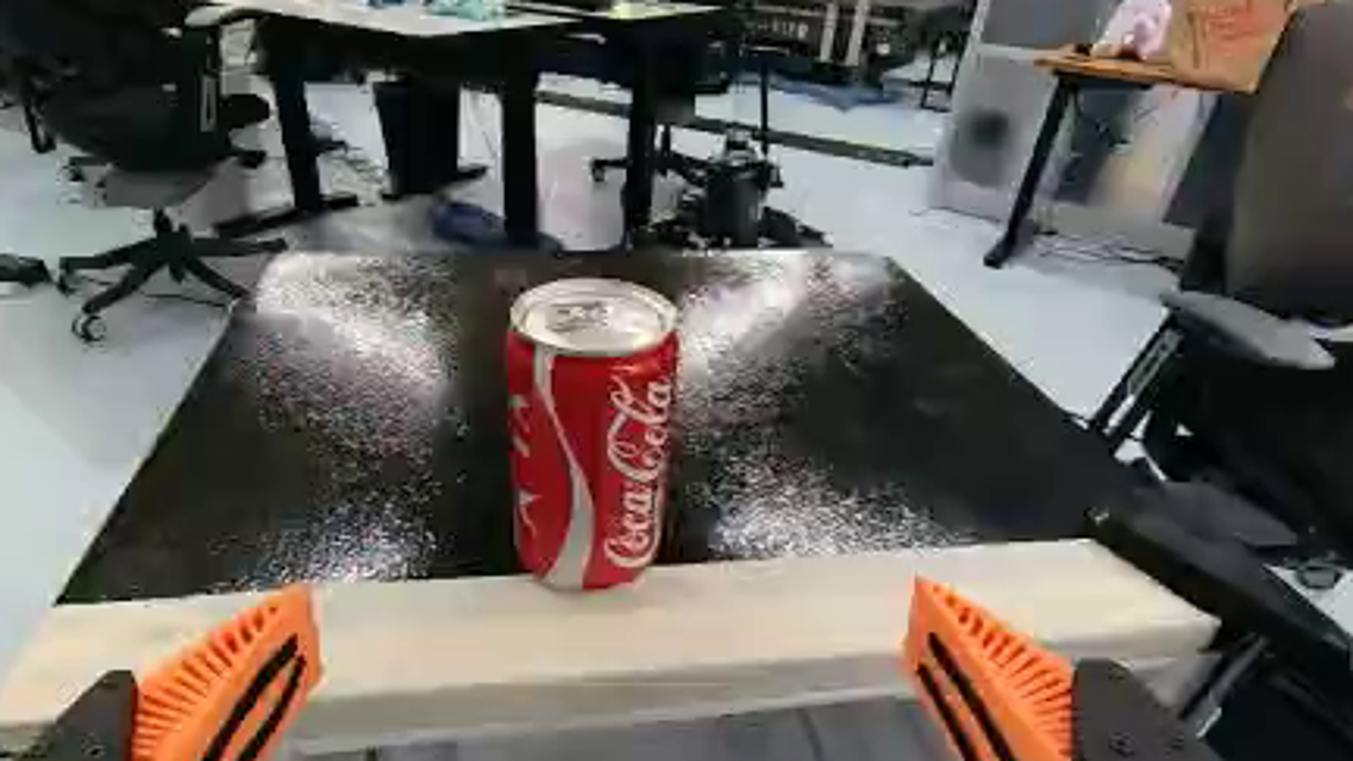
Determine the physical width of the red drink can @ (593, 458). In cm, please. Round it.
5 centimetres.

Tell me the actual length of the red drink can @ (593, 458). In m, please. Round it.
0.11 metres.

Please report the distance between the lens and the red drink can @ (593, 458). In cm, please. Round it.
25 centimetres.

